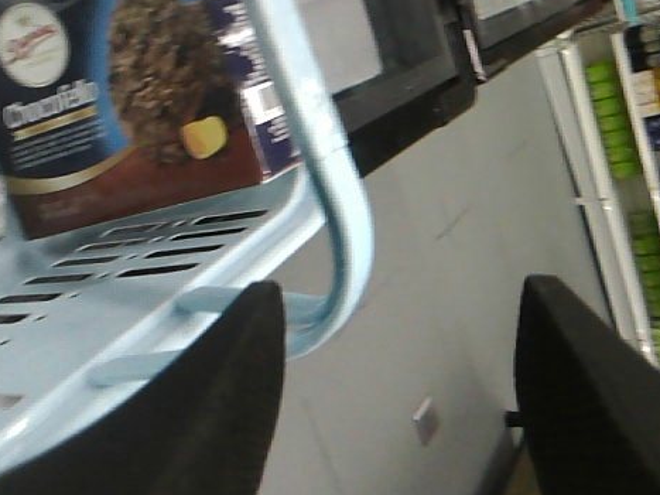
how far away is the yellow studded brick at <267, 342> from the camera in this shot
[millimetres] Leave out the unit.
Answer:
not visible
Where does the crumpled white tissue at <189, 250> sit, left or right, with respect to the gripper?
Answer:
crumpled white tissue not found
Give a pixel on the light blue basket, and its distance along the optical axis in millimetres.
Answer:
<110, 309>, 253 millimeters
